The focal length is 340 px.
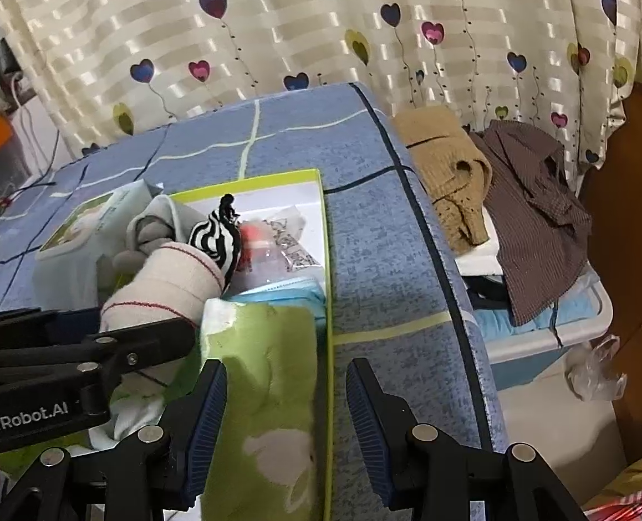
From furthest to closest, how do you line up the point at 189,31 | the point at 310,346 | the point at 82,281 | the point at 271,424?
the point at 189,31 → the point at 82,281 → the point at 310,346 → the point at 271,424

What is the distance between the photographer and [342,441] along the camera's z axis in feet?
0.52

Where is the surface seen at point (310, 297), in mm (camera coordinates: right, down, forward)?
(-6, 21, 193)

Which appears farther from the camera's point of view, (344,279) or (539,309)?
(539,309)

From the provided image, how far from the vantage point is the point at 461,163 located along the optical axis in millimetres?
440

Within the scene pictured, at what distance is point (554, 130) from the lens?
0.62 meters

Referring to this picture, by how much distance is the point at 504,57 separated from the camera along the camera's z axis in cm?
57.0

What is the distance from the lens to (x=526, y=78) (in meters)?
0.58

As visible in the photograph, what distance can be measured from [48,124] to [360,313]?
898 millimetres

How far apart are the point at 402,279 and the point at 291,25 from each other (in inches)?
20.91

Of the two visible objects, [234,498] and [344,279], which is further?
[344,279]

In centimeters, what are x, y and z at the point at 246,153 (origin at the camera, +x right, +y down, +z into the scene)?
(-8.8, -13.2, 39.7)

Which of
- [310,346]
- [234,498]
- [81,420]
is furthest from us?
[310,346]

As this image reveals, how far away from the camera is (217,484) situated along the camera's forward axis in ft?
0.35

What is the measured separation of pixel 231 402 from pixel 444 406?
0.11 metres

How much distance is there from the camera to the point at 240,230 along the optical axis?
0.24 meters

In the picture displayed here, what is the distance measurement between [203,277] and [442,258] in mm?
155

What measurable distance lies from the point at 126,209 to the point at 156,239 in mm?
71

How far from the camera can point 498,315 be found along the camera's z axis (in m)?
0.54

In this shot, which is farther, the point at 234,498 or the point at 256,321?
the point at 256,321

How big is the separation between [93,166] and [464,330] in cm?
62.5

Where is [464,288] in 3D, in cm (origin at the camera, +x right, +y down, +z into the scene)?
(9.5, 1.7, 21.2)

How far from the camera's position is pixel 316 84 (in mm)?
601
